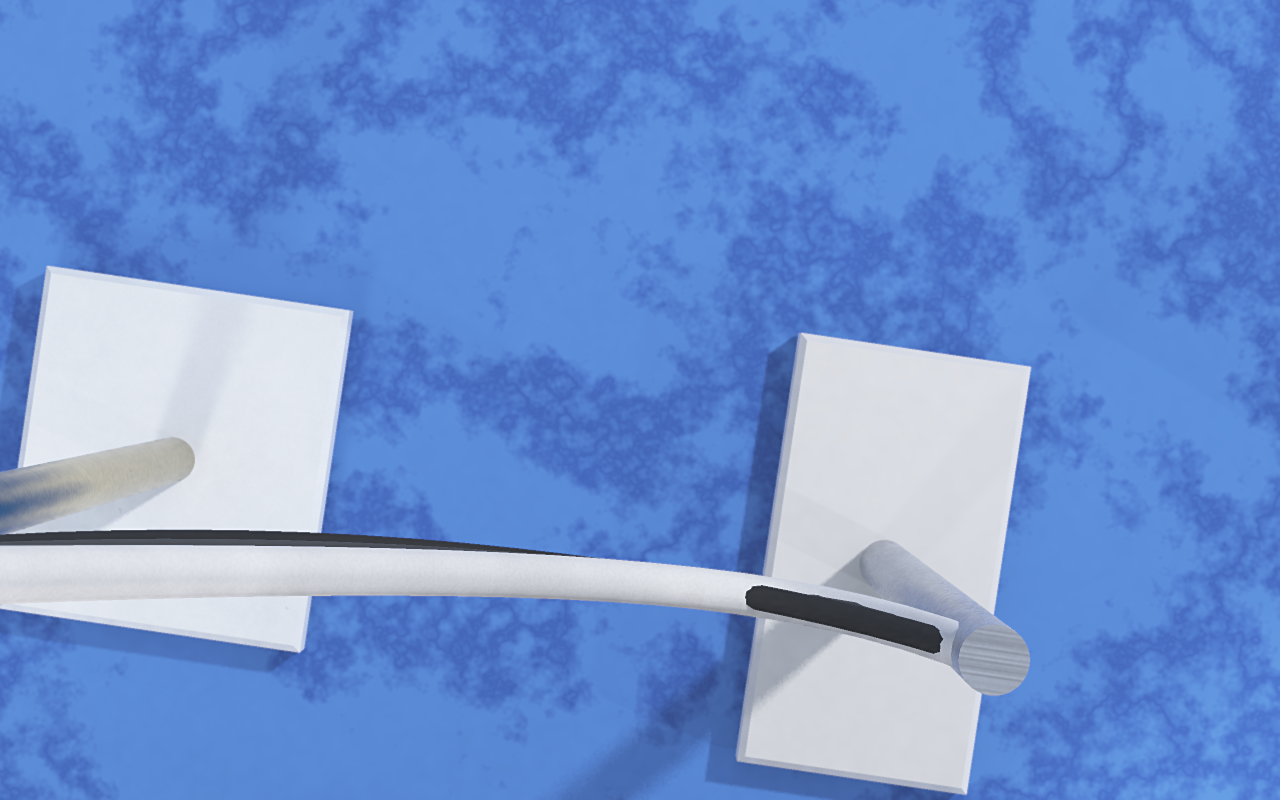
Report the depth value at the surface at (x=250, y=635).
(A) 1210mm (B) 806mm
(B) 806mm
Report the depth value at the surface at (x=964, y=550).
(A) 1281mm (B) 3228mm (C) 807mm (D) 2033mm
(C) 807mm
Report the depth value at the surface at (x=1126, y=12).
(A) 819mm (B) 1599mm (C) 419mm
(A) 819mm
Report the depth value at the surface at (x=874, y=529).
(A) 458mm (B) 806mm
(B) 806mm
